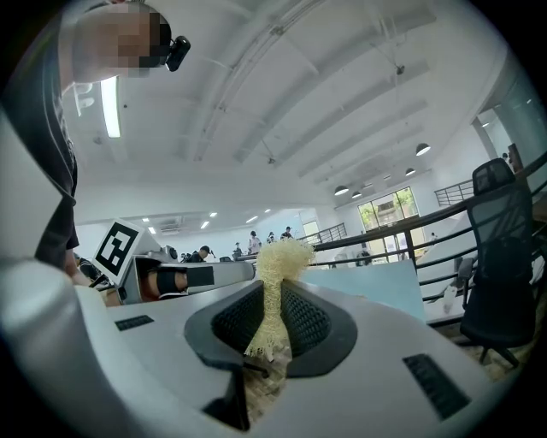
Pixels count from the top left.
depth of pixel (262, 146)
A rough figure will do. around 132 in
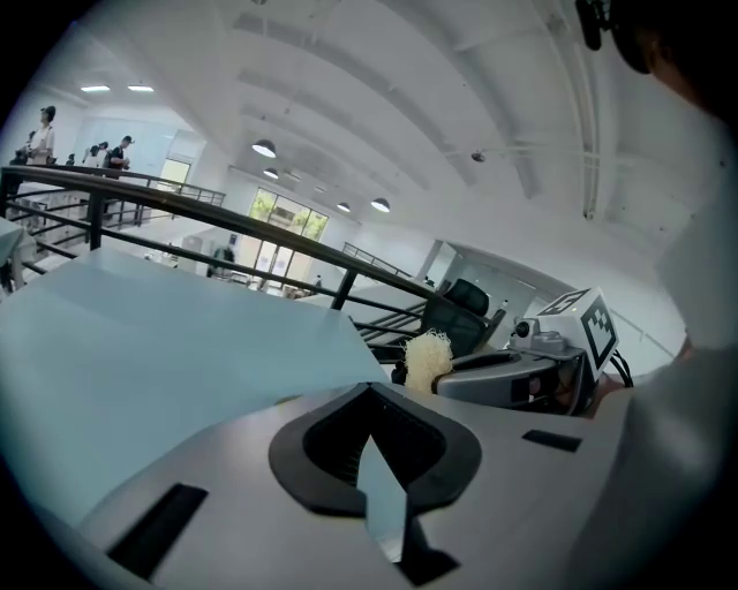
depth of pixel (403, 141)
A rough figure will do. around 121 in
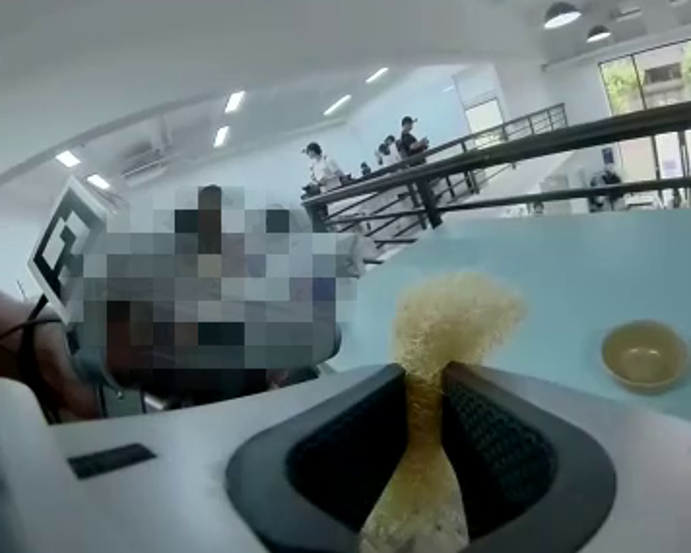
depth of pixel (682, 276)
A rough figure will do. around 13 in
